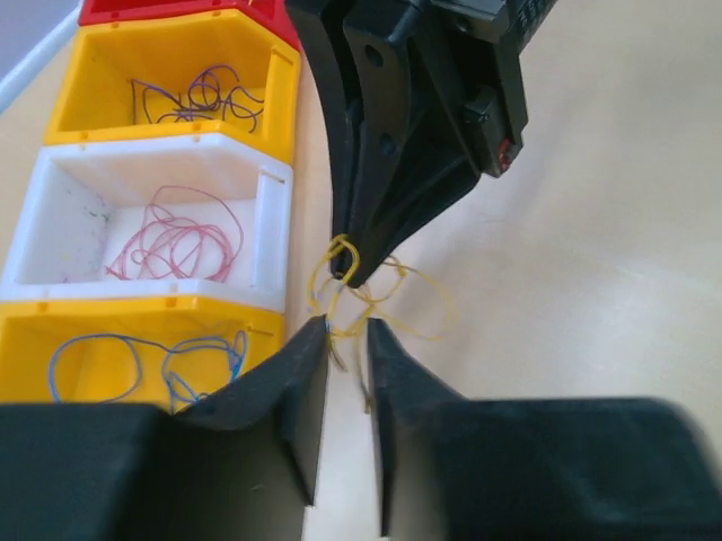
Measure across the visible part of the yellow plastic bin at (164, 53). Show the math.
Real size ~ 18.2 cm
Opposite edges: (66, 71), (297, 89)
Size in pixels = sqrt((297 - 66)**2 + (89 - 71)**2) = 232 px
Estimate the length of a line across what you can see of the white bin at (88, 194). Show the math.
Real size ~ 18.5 cm
Opposite edges: (21, 213), (289, 224)
Size in pixels = sqrt((289 - 21)**2 + (224 - 213)**2) = 268 px
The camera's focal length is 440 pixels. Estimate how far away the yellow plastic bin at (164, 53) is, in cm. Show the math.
Distance from the camera = focal length * real size / size in pixels = 440 * 18.2 / 232 = 34.5 cm
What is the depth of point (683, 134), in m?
0.352
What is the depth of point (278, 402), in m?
0.078
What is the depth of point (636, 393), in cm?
29.2
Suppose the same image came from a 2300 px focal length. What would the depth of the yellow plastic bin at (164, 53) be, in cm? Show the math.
Distance from the camera = focal length * real size / size in pixels = 2300 * 18.2 / 232 = 180.4 cm
